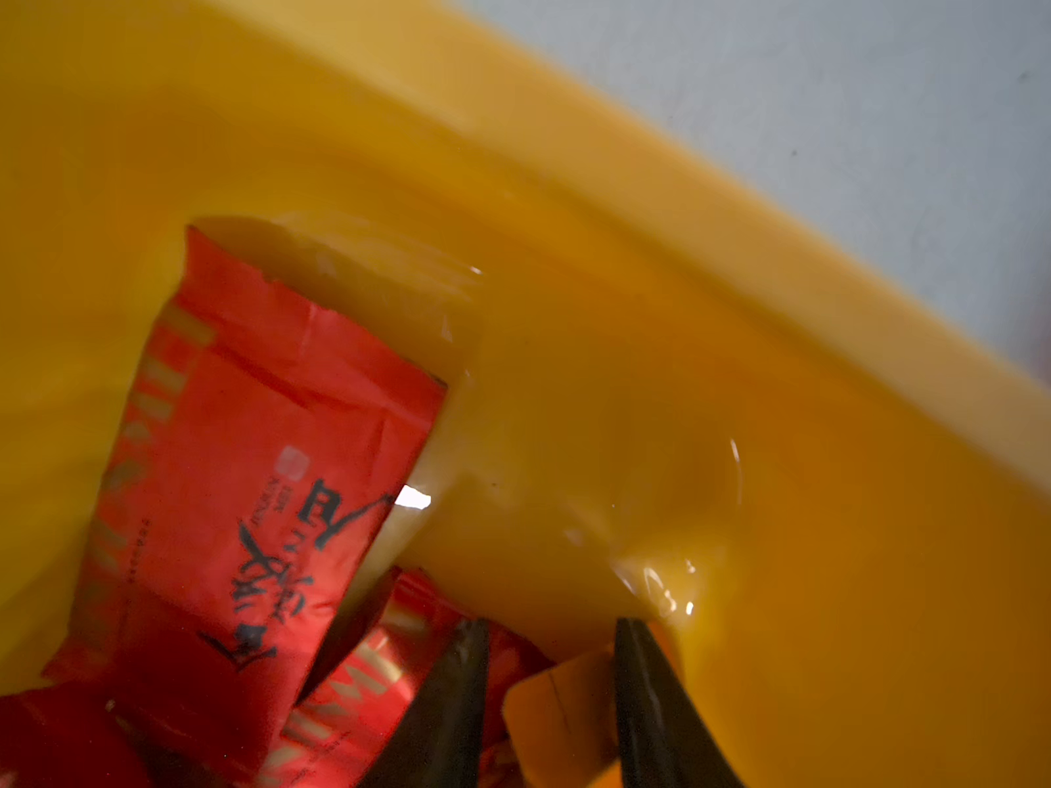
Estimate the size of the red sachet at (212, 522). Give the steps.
True span: about 8.3 cm
Opposite edges: (119, 712), (320, 307)
Apparent span = sqrt((320 - 119)^2 + (712 - 307)^2) = 452 px
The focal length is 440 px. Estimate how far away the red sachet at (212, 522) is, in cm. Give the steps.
Distance from the camera = focal length * true span / apparent span = 440 * 8.3 / 452 = 8.1 cm
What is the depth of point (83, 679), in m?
0.08
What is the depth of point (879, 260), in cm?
9.2
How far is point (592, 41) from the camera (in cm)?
7.9
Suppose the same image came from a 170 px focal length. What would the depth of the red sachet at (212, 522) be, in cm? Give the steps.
Distance from the camera = focal length * true span / apparent span = 170 * 8.3 / 452 = 3.1 cm
